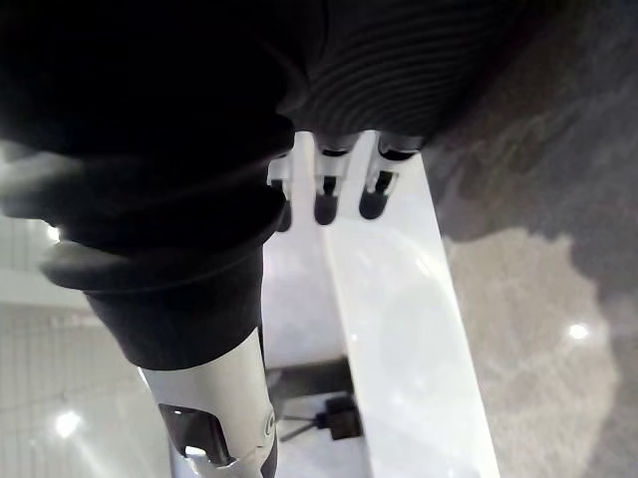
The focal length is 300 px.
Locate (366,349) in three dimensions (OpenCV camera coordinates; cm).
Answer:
(6.9, 12.1, 37.0)

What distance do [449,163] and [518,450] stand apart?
9.6 centimetres

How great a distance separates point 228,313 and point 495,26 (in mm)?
85

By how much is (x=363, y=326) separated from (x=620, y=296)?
34.6 cm

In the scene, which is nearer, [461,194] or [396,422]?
[461,194]

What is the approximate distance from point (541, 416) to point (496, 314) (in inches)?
1.21

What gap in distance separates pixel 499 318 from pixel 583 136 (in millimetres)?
71

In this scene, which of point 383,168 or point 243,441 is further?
point 383,168

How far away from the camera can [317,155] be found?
139 millimetres

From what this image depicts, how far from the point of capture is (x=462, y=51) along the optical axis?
0.208 feet

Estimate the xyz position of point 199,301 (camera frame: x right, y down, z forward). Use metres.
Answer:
(-0.023, 0.011, 0.063)

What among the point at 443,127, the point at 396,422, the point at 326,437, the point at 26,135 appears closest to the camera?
the point at 26,135

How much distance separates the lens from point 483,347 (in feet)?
0.350

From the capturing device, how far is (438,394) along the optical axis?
0.343m

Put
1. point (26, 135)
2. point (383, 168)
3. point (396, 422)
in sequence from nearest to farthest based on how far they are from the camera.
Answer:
point (26, 135) < point (383, 168) < point (396, 422)

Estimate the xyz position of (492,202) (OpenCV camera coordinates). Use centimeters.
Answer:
(4.1, -1.1, 6.7)

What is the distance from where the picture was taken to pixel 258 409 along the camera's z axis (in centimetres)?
7.8

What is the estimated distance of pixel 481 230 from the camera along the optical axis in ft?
0.263

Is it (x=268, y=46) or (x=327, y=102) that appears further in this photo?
(x=327, y=102)

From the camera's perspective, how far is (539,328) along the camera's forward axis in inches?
2.49

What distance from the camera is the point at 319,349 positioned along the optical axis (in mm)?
483

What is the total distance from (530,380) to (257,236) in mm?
91

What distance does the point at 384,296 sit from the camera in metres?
0.371
